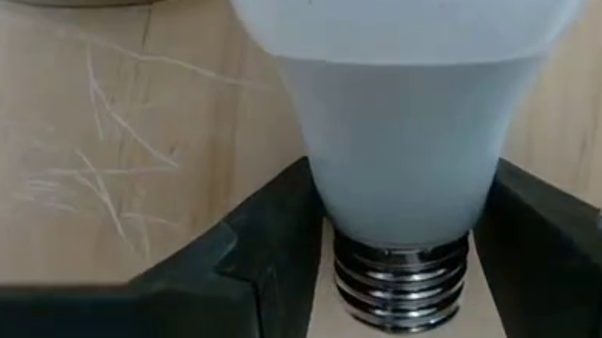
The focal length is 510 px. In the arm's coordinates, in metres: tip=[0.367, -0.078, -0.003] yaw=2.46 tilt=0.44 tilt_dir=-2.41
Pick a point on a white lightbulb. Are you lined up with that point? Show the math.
White lightbulb: at (405, 25)
Spot straight below the gripper: (397, 188)
Gap right in the image ≈ -0.007 m
Gap up in the image ≈ 0.026 m
Image right, in the arm's axes = (cos(yaw), sin(yaw)) = (cos(2.46), sin(2.46)) = (-0.777, 0.630)
Image up, in the arm's axes = (-sin(yaw), cos(yaw)) = (-0.630, -0.777)
Move = gap right × image right + gap up × image up = -0.007 × (-0.777, 0.630) + 0.026 × (-0.630, -0.777) = (-0.011, -0.025) m
Target = tip + move = (0.367, -0.078) + (-0.011, -0.025) = (0.356, -0.103) m
Distance to move = √((-0.011)² + (-0.025)²) = 0.027 m
Lined up (within 0.02 m)? 0.027 ≥ 0.02, so no
